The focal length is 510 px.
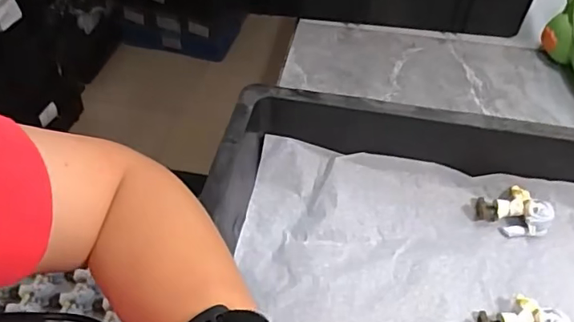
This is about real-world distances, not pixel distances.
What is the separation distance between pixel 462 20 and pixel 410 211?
0.322m

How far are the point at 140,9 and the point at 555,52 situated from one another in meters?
2.156

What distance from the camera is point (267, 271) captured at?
0.429 meters

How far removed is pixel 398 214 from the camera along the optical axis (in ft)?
1.531

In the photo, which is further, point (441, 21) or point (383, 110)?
point (441, 21)

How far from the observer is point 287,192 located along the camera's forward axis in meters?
0.481

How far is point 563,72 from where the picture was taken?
627mm

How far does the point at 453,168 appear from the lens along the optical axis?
1.511 feet

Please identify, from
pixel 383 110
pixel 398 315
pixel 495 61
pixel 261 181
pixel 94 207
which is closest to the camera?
pixel 94 207

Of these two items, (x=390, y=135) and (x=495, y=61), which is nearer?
(x=390, y=135)

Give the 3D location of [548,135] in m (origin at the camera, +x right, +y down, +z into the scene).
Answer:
(0.214, -0.021, 0.415)

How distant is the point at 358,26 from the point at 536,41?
0.229m

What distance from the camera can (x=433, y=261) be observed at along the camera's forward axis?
42.8 cm

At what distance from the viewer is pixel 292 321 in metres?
0.395

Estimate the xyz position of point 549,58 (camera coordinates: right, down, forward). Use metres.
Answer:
(0.324, -0.126, 0.628)

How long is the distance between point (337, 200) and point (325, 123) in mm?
71

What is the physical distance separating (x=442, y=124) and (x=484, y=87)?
202 mm

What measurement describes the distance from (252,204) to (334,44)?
11.21 inches

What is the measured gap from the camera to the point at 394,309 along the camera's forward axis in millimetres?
400

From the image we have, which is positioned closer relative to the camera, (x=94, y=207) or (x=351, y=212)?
(x=94, y=207)

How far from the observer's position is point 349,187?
1.550 ft

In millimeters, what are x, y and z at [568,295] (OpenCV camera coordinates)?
(228, 109, 412)

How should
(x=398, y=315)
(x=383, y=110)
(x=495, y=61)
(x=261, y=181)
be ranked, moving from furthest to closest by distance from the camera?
(x=495, y=61), (x=261, y=181), (x=383, y=110), (x=398, y=315)
